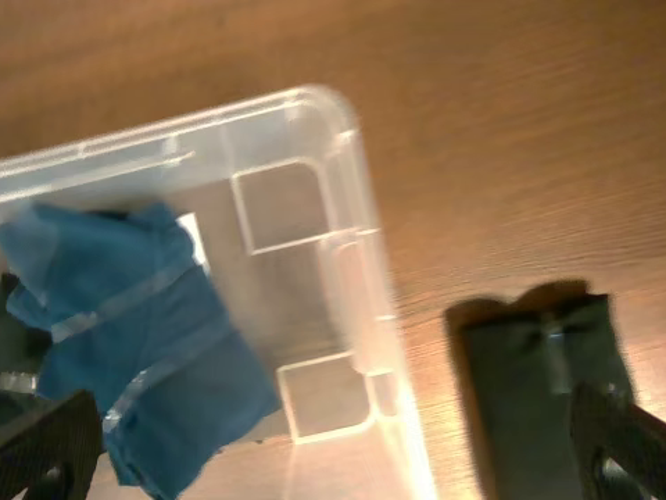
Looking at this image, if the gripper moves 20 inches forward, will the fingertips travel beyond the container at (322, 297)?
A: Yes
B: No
A
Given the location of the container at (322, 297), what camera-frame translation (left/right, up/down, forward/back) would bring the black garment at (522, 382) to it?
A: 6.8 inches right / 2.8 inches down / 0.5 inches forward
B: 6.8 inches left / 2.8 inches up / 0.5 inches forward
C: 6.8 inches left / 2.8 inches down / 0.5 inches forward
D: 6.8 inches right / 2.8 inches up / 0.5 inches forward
B
